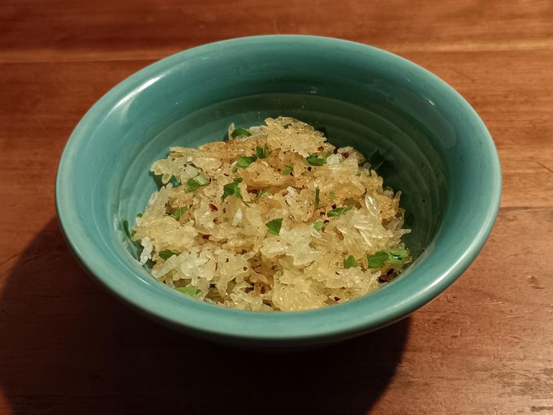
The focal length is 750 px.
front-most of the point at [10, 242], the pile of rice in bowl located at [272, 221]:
The pile of rice in bowl located at [272, 221].
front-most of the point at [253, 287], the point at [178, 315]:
The point at [178, 315].
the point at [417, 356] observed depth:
24 centimetres.
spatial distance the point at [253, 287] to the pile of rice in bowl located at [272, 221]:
2 centimetres.
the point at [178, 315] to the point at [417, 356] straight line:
9 centimetres.
